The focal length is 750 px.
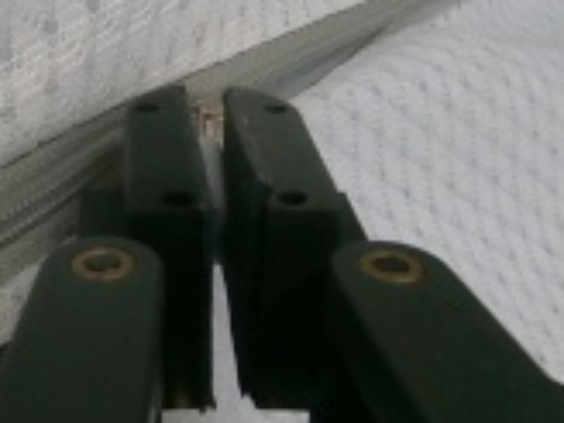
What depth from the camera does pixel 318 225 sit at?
83 mm

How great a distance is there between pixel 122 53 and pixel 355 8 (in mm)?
66

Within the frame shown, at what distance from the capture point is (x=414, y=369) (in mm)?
64

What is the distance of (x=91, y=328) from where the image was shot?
0.216 ft

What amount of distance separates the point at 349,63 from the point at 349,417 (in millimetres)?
103

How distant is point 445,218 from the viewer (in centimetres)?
16.9

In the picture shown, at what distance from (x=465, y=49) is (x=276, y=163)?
0.364ft

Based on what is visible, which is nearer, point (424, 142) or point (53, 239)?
point (53, 239)

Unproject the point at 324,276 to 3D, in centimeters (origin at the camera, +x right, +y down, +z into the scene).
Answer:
(0.4, 0.7, 8.5)

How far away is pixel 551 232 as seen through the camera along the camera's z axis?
0.616 ft

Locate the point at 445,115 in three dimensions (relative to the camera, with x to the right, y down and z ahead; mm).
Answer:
(36, -22, 176)

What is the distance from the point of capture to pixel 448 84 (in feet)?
0.587

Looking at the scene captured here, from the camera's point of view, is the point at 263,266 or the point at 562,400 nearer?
the point at 562,400

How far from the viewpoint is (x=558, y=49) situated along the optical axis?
0.212 metres

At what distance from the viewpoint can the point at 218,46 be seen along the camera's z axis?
13.5 centimetres

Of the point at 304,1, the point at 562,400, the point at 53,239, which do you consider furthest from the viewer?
the point at 304,1

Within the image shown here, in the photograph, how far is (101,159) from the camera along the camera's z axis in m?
0.111

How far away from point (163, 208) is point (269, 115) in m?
0.027

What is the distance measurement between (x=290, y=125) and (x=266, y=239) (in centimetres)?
2.3

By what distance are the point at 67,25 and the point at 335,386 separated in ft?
0.217

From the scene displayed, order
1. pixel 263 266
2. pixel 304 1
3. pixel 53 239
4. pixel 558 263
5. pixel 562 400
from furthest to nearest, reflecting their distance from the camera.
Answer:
1. pixel 558 263
2. pixel 304 1
3. pixel 53 239
4. pixel 263 266
5. pixel 562 400

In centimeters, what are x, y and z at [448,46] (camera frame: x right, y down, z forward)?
(3.8, -3.9, 18.3)
